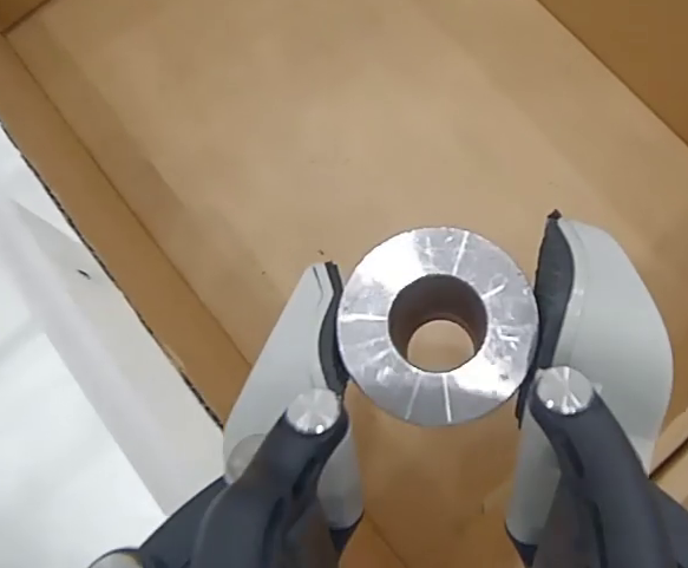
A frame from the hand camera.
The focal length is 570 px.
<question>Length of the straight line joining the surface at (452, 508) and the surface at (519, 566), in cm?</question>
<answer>About 6.4cm.</answer>
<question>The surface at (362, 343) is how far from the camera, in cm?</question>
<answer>About 10.9cm.</answer>
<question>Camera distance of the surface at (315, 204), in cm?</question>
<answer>About 24.2cm.</answer>
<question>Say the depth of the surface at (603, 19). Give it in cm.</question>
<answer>About 21.6cm.</answer>
